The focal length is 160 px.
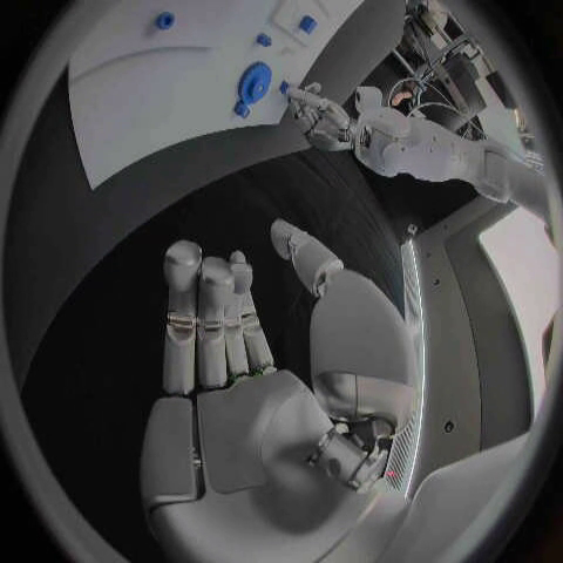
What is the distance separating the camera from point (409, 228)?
2.47 metres

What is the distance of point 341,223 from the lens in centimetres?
123.0

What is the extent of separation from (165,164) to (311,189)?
110.9 centimetres

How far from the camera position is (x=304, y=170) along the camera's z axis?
1144mm

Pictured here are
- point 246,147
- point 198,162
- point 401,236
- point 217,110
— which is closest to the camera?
point 217,110

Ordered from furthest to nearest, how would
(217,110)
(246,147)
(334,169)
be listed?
(334,169), (246,147), (217,110)

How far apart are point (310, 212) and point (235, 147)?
79.3 cm

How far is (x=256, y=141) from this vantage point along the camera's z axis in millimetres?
325

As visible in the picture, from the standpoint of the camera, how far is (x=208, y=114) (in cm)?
16.4

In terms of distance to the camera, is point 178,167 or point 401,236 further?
point 401,236

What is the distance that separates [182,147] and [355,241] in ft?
4.66

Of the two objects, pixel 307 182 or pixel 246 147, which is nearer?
pixel 246 147

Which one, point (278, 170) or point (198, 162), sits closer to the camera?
point (198, 162)

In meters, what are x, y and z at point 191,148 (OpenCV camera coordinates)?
(-0.135, -0.169, 0.196)

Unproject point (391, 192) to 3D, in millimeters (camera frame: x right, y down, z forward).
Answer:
(2205, -1354, 2389)

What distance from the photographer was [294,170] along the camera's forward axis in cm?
106.1

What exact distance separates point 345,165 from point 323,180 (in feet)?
3.14

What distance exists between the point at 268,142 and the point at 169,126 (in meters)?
0.30

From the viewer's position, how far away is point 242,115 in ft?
0.64

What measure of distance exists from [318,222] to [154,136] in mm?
1019

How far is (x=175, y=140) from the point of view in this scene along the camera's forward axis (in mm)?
155

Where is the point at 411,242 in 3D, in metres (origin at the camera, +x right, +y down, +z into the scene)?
(2.727, -0.627, 2.480)

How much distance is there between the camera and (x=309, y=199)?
3.423ft
